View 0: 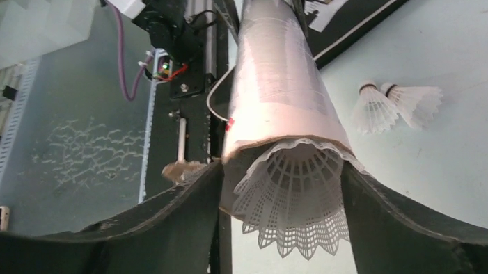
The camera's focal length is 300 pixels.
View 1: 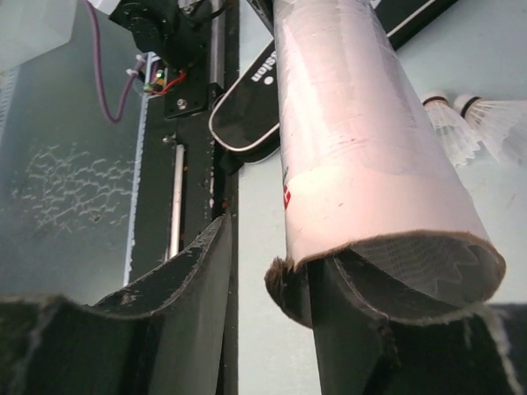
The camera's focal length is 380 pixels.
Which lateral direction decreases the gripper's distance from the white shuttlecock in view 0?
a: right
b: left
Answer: a
